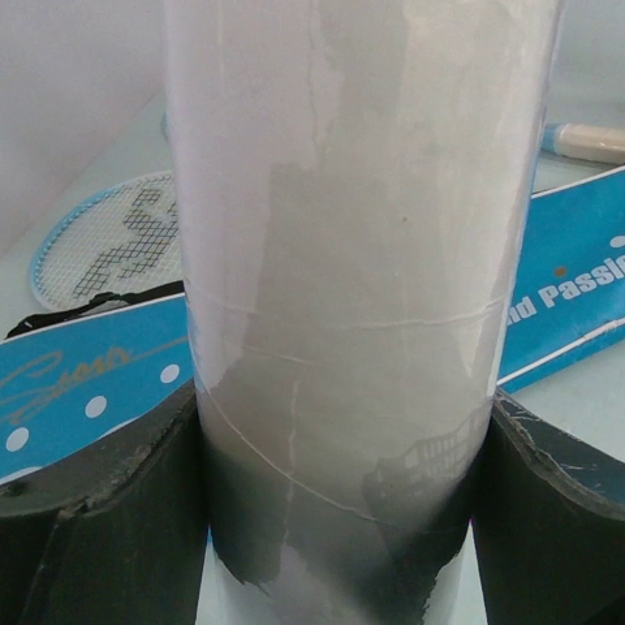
Give me the depth of the long white tube at pixel 357,107. Report lengths in mm.
67
